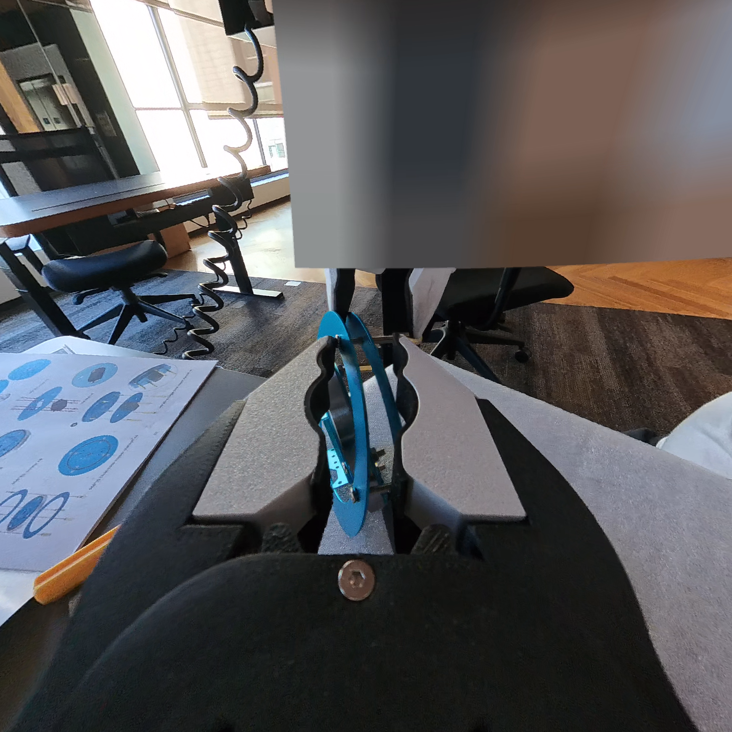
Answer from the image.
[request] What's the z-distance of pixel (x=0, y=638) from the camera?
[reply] 0.161 m
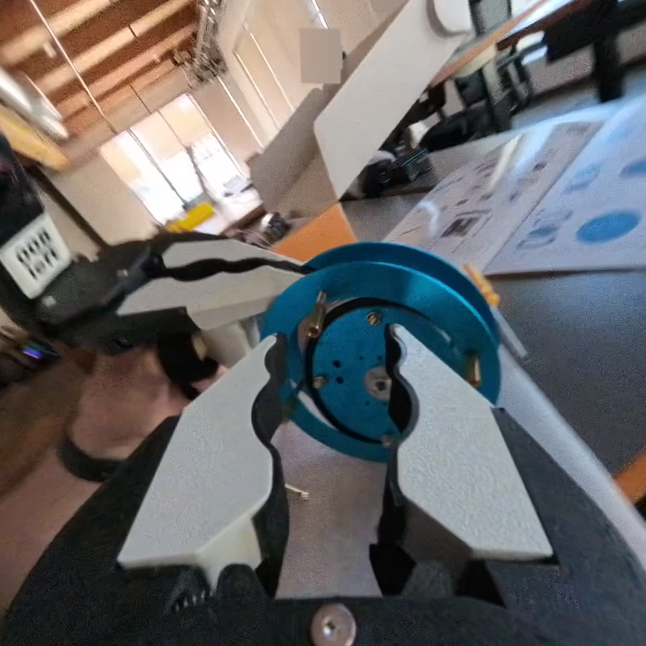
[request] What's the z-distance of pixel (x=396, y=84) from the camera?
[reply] 0.506 m
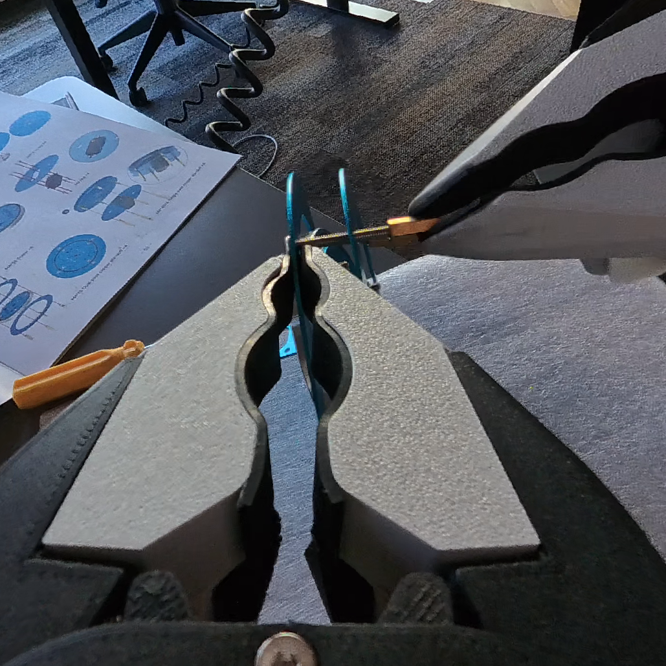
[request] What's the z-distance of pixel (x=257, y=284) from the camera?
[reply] 0.115 m
